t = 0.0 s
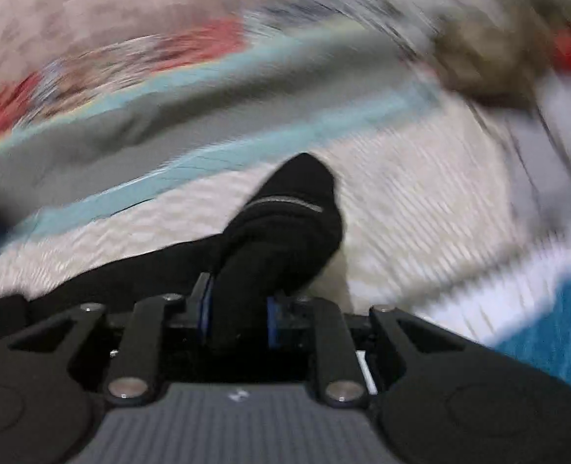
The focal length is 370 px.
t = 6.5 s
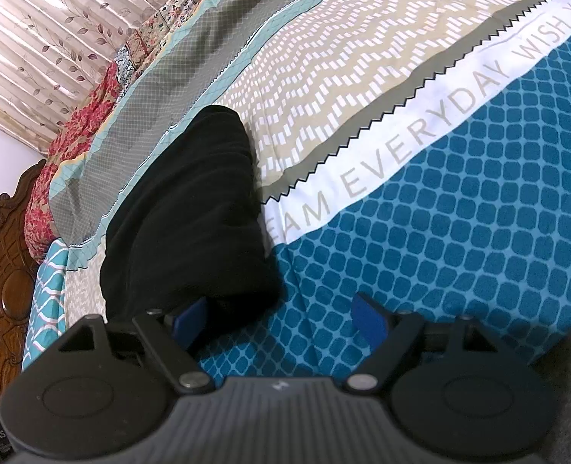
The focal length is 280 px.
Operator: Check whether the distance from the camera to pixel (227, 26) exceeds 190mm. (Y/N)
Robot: Y.
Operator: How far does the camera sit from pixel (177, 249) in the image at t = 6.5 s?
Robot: Approx. 162mm.
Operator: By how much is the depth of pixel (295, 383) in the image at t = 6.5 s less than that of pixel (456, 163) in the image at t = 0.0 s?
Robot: 244mm.
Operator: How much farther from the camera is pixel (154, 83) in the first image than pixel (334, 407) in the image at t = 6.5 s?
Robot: 534mm.
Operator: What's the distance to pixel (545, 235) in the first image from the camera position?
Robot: Approx. 206mm.
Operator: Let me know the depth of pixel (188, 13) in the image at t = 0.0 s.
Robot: Approx. 1128mm.
